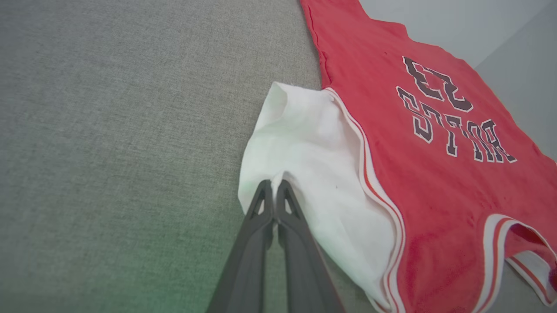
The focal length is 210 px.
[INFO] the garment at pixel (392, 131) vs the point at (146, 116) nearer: The point at (146, 116).
